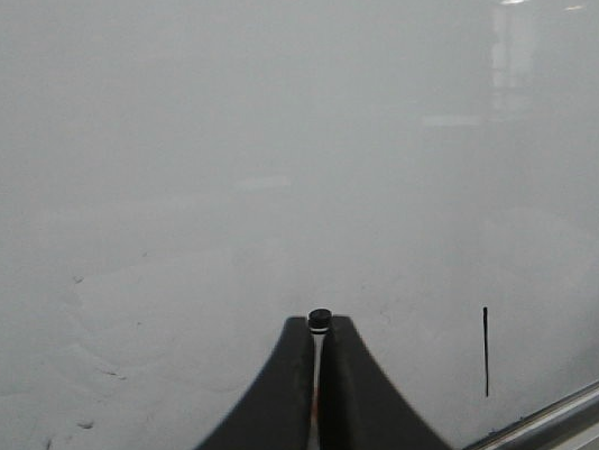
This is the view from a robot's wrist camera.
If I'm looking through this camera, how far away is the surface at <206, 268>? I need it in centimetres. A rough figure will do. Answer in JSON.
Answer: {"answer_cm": 29}
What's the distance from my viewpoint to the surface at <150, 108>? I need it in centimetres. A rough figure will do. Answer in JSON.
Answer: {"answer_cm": 26}
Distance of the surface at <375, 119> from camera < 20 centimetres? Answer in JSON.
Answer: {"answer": false}
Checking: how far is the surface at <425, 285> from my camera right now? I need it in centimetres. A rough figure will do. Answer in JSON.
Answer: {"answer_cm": 37}
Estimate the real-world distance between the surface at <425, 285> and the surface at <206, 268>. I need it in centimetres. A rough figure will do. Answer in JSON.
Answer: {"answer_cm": 15}
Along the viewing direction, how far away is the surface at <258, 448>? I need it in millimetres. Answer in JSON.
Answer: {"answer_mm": 70}
